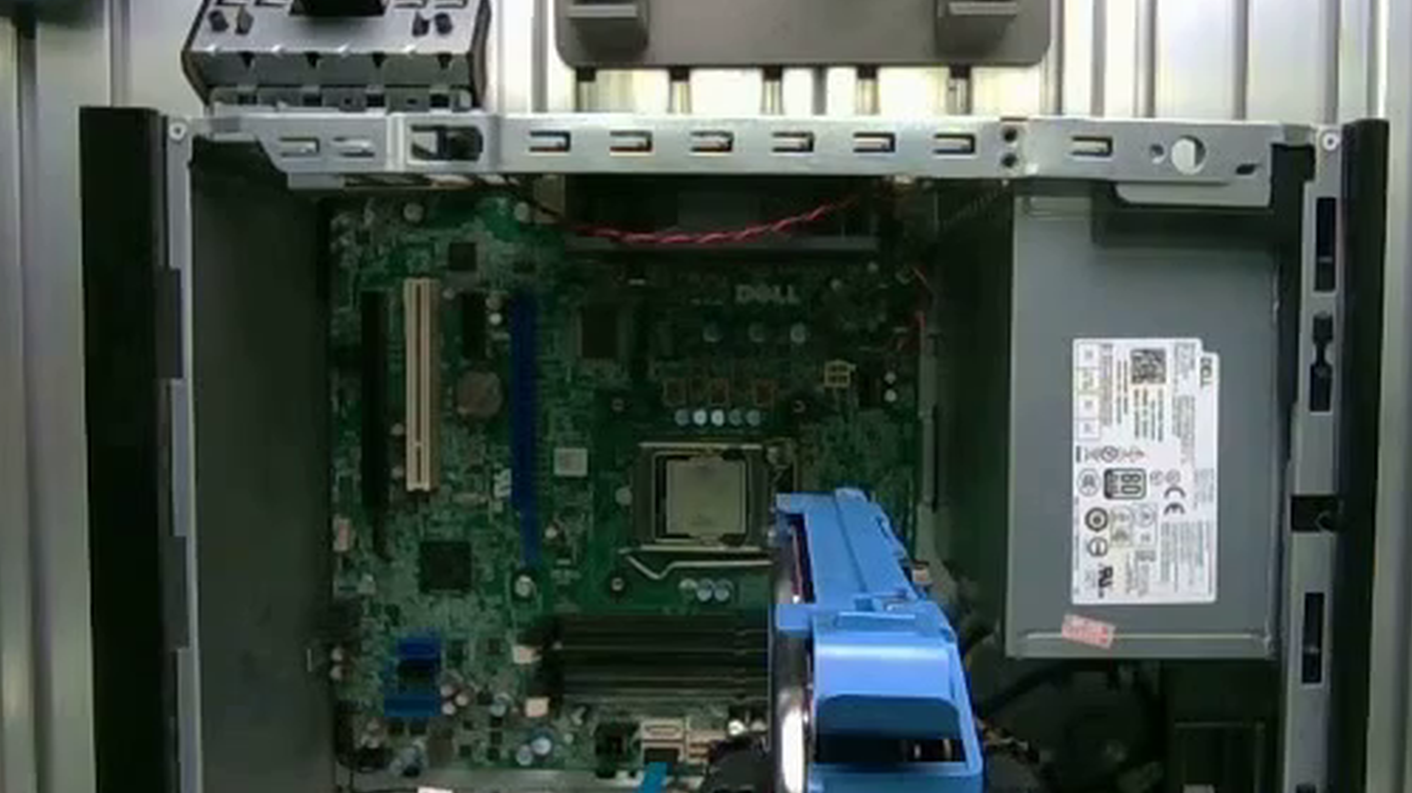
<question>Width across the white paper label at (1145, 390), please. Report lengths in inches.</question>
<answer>About 1.6 inches</answer>
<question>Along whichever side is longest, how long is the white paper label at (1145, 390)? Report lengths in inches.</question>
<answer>About 3.0 inches</answer>
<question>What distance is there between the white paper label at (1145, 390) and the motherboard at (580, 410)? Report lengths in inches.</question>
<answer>About 9.2 inches</answer>
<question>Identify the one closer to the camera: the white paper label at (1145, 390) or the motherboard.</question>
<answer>The white paper label</answer>
